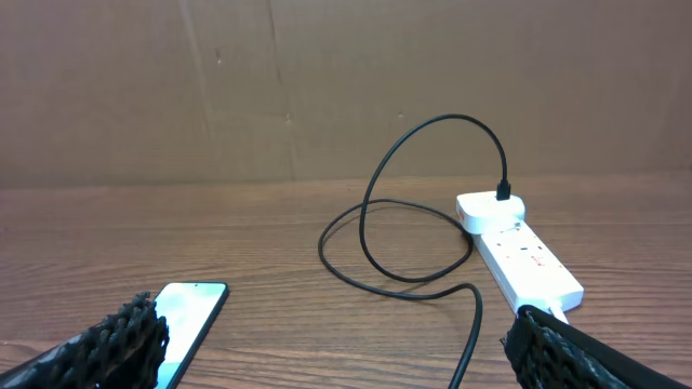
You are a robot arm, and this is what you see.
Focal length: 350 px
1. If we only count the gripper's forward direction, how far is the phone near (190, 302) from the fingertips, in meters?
Close to 0.208 m.
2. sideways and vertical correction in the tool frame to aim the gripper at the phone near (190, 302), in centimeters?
It's 15.8 cm left and 18.1 cm down.
